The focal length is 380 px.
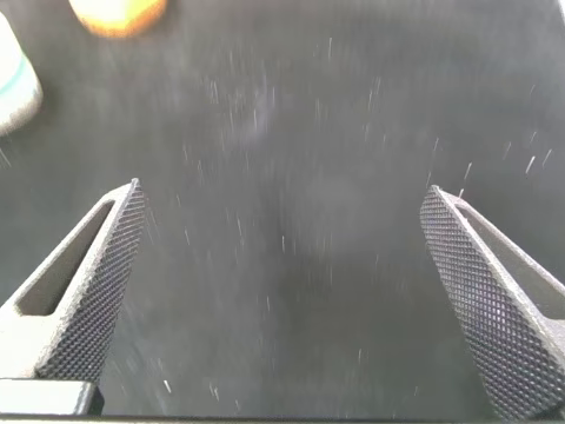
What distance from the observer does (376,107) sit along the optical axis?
0.276m

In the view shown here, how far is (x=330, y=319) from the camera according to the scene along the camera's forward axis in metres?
0.210

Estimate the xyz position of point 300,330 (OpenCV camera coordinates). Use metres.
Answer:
(0.009, 0.064, 0.206)

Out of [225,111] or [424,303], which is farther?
[225,111]

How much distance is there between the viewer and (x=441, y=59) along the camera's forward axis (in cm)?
30.2

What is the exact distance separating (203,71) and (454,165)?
0.615 ft

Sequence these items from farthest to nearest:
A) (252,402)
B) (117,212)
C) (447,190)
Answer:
(447,190) > (252,402) > (117,212)

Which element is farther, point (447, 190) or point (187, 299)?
point (447, 190)

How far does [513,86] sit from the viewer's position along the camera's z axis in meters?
0.295

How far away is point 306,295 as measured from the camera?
21.4 cm

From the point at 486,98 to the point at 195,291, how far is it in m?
0.246

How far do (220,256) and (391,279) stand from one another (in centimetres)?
9.8

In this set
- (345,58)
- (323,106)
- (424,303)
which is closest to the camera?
(424,303)

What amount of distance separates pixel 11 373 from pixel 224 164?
7.47 inches

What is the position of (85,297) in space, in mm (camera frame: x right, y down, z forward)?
(-45, 19, 83)

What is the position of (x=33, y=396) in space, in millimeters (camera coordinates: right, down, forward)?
(-42, 31, 61)

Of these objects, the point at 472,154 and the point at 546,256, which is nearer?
the point at 546,256

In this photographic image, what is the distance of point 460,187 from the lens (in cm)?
25.3

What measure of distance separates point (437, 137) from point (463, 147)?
18mm

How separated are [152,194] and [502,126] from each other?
0.242 metres

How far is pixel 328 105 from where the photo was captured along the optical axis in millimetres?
274

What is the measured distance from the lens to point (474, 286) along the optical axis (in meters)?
0.101

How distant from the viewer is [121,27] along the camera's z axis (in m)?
0.281
